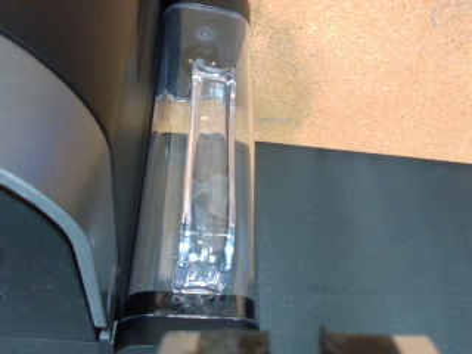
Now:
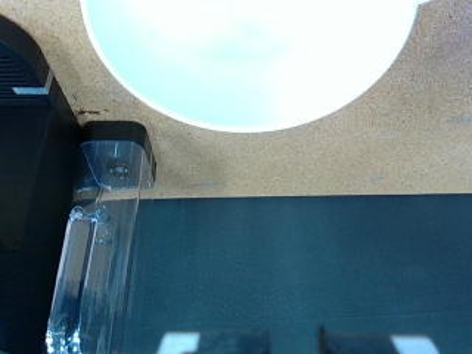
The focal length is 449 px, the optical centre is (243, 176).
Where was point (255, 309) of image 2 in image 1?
[337, 278]
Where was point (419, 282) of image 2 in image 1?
out of view
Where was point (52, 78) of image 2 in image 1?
out of view
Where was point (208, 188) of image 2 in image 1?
[277, 126]
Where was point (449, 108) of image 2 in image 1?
out of view
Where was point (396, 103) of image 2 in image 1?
out of view
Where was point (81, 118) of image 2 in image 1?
out of view
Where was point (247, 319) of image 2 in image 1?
[327, 290]
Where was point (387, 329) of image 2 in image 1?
out of view
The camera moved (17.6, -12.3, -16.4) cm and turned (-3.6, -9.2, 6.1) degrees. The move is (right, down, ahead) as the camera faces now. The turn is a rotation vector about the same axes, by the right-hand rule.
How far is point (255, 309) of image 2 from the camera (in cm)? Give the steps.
Match in image 1: (337, 278)
Lens distortion: small
Without the rotation = (337, 278) rotated by (3.6, 9.2, -6.1) degrees = (423, 238)
Disparity in x = 423 − 255 = 168 px
Pixels from centre = 423 − 243 = 180 px
Depth = (focal length × move right − pixels from centre × move ahead) / disparity = (449 × 17.6 − 180 × (-16.4)) / 168 = (7902.4 − (-2952)) / 168 = 10854.4 / 168 = 64.6 cm
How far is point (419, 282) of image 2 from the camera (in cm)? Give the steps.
Match in image 1: out of view, so can't triangulate
Estimated depth ≈ 66.8 cm
